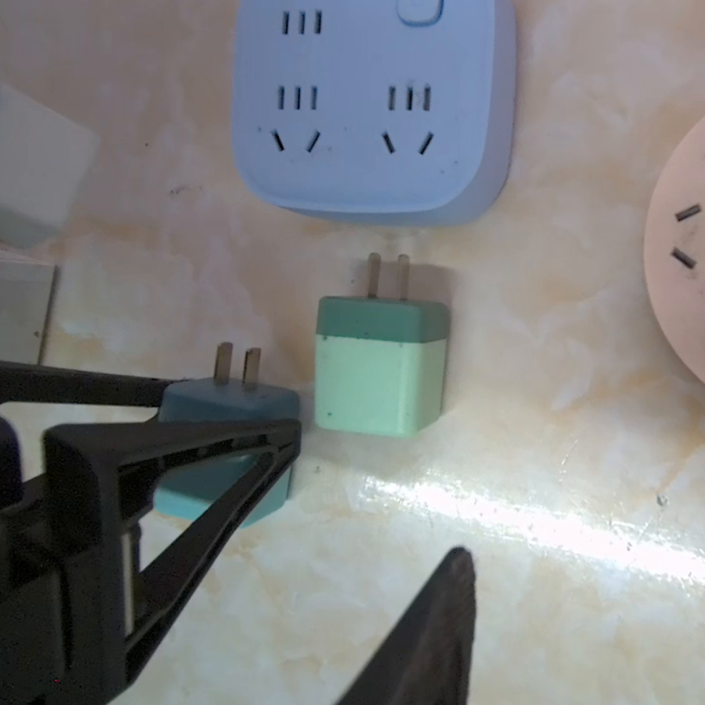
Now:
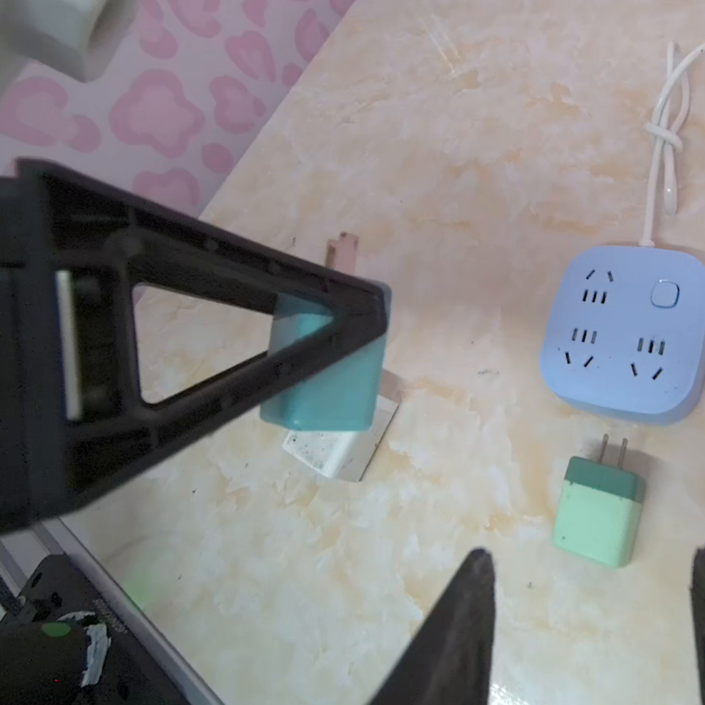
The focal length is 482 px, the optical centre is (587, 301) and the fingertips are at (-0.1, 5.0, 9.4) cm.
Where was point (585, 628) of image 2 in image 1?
[398, 503]
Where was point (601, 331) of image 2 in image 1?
[324, 85]
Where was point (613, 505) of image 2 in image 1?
[394, 356]
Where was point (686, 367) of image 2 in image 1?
[469, 125]
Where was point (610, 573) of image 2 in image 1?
[411, 437]
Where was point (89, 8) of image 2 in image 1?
out of view
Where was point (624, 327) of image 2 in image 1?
[361, 72]
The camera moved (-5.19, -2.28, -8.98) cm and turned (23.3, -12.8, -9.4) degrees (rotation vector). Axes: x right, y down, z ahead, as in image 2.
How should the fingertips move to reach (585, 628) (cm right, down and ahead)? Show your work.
In image 1: (398, 503)
Lens distortion: small
With the camera's turn undone = (398, 503) rotated by (-23.3, 12.8, 9.4) degrees = (425, 730)
Disparity in x = 425 - 585 = -160 px
Pixels from centre = 425 - 587 = -162 px
Depth = (focal length * move right - pixels from centre * move ahead) / disparity = (482 * (-5.19) - (-162) * (-8.98)) / (-160) = (-2501.58 - 1454.76) / (-160) = -3956.34 / (-160) = 24.7 cm
Right of the camera: about -0.1 cm
Down from the camera: about 15.7 cm
From the fingertips = (right, down, depth) - fingertips = (-0.1, 15.7, 24.7) - (-0.1, 5.0, 9.4) = (0.0, 10.7, 15.3) cm
Is that point where the fingertips would close? no
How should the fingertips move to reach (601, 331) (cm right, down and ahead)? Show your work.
In image 1: (324, 85)
Lens distortion: small
With the camera's turn undone = (324, 85) rotated by (-23.3, 12.8, 9.4) degrees = (485, 277)
Disparity in x = 485 - 601 = -116 px
Pixels from centre = 485 - 587 = -102 px
Depth = (focal length * move right - pixels from centre * move ahead) / disparity = (482 * (-5.19) - (-102) * (-8.98)) / (-116) = (-2501.58 - 915.96) / (-116) = -3417.54 / (-116) = 29.5 cm
Right of the camera = (x - centre x) * depth / focal length = (601 - 587) * 29.5 / 482 = 0.9 cm
Down from the camera = (y - centre y) * depth / focal length = (331 - 301) * 29.5 / 482 = 1.8 cm
From the fingertips = (right, down, depth) - fingertips = (0.9, 1.8, 29.5) - (-0.1, 5.0, 9.4) = (1.0, -3.2, 20.1) cm
Is that point where the fingertips would close? no
